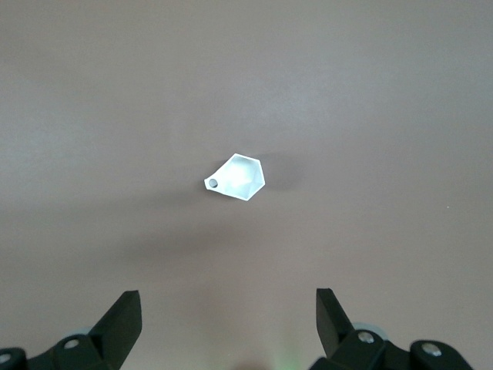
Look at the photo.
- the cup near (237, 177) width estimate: 3.9 inches.
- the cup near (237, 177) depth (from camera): 23.9 inches.
